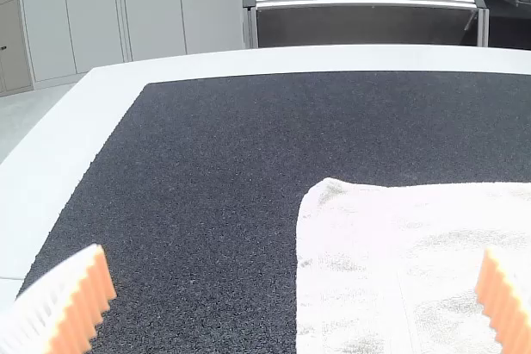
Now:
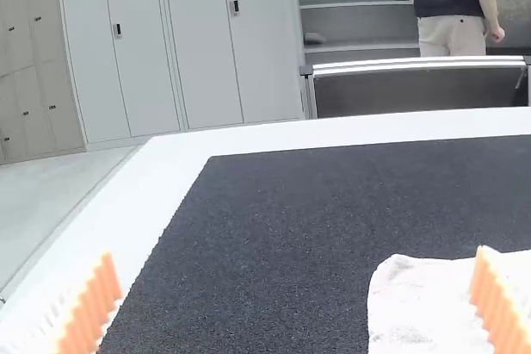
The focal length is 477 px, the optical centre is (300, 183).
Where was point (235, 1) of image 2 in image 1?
out of view
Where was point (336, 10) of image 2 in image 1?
out of view
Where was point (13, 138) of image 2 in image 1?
out of view
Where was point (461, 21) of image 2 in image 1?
out of view
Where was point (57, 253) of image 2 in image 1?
out of view
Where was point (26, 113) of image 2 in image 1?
out of view
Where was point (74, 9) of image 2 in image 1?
out of view
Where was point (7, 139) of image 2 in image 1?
out of view
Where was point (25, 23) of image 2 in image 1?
out of view
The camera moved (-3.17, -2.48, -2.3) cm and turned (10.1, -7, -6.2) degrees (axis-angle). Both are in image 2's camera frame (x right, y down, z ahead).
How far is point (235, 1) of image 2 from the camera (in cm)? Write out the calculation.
Same point in image 1: out of view, so can't triangulate
Depth: about 347.4 cm
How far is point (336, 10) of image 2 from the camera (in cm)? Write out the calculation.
Same point in image 1: out of view, so can't triangulate
Depth: about 381.5 cm
